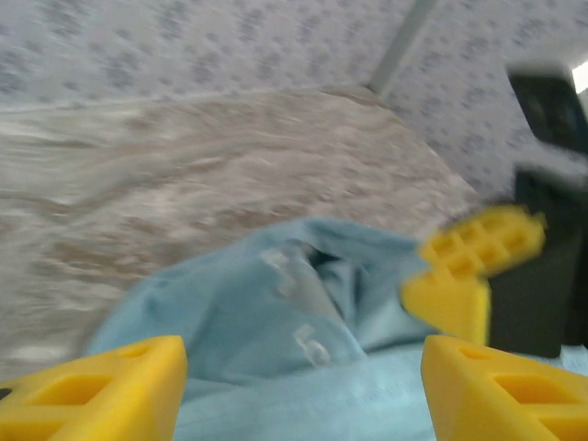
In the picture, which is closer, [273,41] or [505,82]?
[273,41]

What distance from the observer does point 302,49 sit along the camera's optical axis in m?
0.601

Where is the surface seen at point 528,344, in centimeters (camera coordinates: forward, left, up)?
(14.8, -9.5, -5.1)

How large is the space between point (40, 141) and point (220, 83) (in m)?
0.264

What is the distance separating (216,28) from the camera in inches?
18.69

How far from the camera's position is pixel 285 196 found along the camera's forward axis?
0.458 meters

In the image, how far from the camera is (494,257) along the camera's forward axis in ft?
0.493

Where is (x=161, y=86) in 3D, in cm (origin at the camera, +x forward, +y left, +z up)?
(48.9, 18.7, 18.3)

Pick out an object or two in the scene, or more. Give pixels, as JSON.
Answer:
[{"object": "small white tag", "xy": [314, 345]}, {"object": "cloth", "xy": [277, 322]}]

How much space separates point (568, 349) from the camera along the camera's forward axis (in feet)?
0.505

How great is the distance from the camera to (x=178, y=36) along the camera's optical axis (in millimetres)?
449

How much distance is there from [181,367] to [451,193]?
0.609m

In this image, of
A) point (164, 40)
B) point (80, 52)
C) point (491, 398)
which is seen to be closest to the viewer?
point (491, 398)

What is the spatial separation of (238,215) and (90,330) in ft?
0.607

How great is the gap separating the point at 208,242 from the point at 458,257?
26.9 centimetres

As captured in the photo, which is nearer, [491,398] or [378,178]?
[491,398]

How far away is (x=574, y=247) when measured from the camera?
132mm

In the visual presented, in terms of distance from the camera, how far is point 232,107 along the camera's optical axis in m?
0.537
